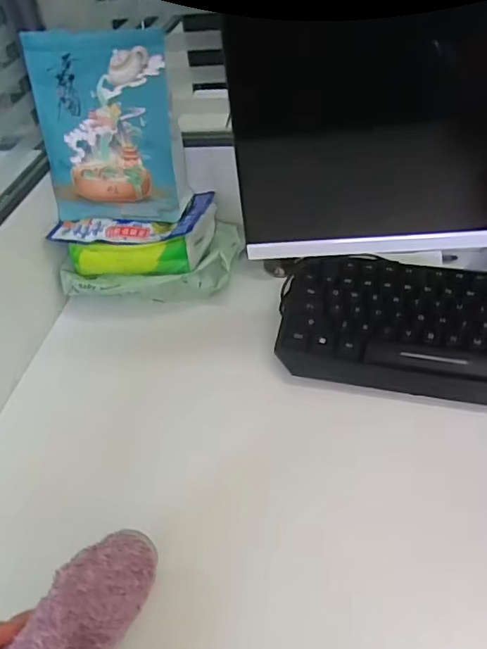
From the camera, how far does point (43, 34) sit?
18.72 inches

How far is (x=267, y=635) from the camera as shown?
0.413m

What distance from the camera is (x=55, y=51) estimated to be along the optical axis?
48.2cm

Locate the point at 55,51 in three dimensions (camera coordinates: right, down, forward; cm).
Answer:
(-17.8, -25.8, 48.2)

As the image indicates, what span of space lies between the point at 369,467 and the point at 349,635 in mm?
134

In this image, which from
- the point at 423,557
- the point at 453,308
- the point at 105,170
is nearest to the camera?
the point at 423,557

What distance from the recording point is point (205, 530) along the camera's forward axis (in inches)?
17.03

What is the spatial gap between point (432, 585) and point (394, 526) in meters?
0.051

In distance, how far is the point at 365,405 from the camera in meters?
0.456

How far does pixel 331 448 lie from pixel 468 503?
0.118 meters

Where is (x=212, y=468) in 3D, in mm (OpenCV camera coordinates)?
(-27, 126, 447)

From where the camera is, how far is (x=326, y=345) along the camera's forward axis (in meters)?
0.461

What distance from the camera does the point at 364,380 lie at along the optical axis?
453mm

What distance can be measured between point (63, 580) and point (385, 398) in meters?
0.291

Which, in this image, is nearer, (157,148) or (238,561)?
(238,561)

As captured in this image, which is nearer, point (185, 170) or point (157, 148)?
point (157, 148)

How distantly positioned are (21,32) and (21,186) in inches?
5.48

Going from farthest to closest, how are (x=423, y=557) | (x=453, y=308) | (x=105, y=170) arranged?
(x=105, y=170)
(x=453, y=308)
(x=423, y=557)

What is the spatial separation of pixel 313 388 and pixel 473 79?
0.586 metres

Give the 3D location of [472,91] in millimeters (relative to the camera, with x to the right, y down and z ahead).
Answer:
(342, -348, 763)

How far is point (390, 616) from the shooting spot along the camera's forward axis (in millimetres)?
413

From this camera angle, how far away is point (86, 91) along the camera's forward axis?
1.637 feet

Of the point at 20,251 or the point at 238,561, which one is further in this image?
the point at 20,251
